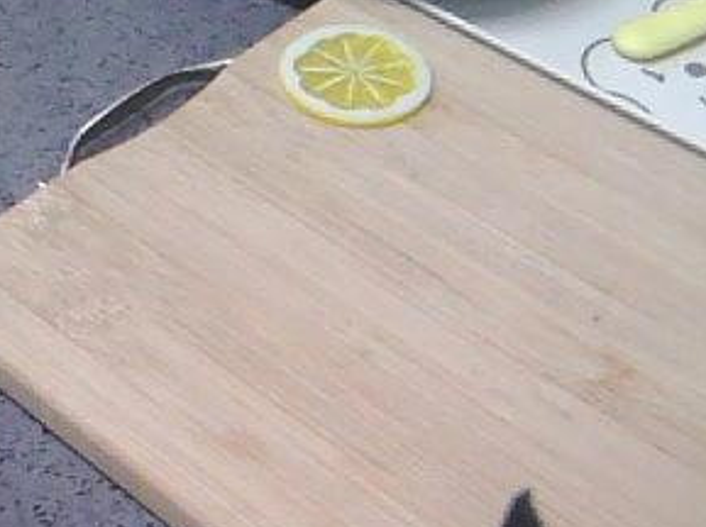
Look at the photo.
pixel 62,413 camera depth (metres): 0.345
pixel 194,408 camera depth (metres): 0.349
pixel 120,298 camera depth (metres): 0.374
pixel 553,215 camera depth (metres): 0.426
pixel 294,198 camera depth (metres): 0.415
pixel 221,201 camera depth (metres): 0.410
